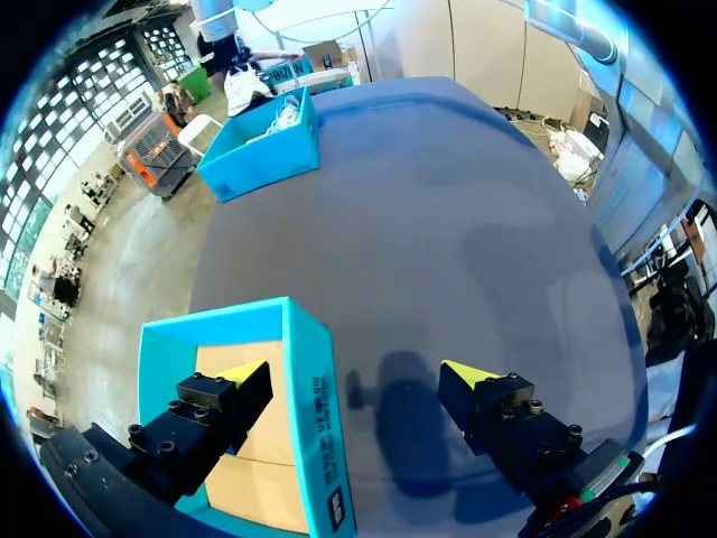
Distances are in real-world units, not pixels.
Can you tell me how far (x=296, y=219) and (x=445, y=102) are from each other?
2.269ft

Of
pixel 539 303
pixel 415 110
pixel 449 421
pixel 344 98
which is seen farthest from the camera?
pixel 344 98

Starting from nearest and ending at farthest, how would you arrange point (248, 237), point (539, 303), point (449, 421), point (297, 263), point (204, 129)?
point (449, 421), point (539, 303), point (297, 263), point (248, 237), point (204, 129)

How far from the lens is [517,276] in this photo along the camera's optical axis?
33.5 centimetres

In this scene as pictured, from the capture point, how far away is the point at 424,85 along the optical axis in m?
0.75

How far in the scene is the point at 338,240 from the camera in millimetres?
436

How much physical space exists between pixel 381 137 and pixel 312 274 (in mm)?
438

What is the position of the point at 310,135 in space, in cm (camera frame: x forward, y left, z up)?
(51.4, 11.4, 35.0)

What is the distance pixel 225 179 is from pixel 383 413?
2.054 feet

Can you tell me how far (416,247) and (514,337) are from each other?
22.5 cm

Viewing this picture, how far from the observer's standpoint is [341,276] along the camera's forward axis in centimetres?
40.0

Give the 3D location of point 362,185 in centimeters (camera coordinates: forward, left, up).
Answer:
(49.2, -1.3, 19.4)

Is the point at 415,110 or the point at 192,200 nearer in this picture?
the point at 415,110

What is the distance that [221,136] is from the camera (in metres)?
0.57

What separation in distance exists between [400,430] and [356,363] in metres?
0.12

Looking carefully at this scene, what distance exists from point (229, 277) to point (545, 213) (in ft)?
2.26

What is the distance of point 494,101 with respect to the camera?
1.69 metres

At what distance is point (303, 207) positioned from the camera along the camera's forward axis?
49.7 cm

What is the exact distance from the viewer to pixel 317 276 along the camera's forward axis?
16.11 inches

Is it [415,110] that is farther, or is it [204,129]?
[204,129]

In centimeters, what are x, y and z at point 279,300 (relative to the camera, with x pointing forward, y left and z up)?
(23.8, 8.0, -2.7)

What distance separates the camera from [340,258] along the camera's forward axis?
0.42 meters

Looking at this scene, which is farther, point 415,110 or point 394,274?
point 415,110
